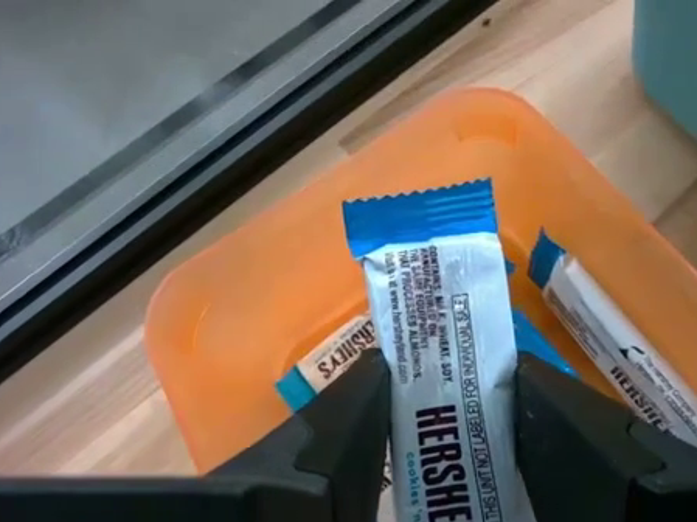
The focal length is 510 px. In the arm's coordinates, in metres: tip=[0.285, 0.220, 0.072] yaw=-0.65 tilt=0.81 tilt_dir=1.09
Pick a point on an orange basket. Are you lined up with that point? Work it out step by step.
Orange basket: pixel (214, 333)
Where the gripper would land, going straight down: (449, 372)
Offset right in the image: about -0.079 m
Offset up in the image: about 0.026 m
Image right, in the arm's axes = (cos(yaw), sin(yaw)) = (cos(-0.65), sin(-0.65)) = (0.796, -0.605)
Image up, in the arm's axes = (-sin(yaw), cos(yaw)) = (0.605, 0.796)
Move = offset right * image right + offset up * image up = -0.079 * (0.796, -0.605) + 0.026 * (0.605, 0.796) = (-0.047, 0.068) m
Goal = tip + move = (0.285, 0.220) + (-0.047, 0.068) = (0.238, 0.288) m
Length of the move = sqrt((-0.047)^2 + 0.068^2) = 0.083 m
Lined up (within 0.02 m)? 0.083 >= 0.02, so no
